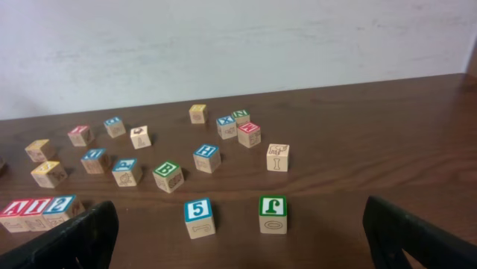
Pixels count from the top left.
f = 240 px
How distant is the pale picture cube at (168, 175) from the gripper fingertips?
10.1 inches.
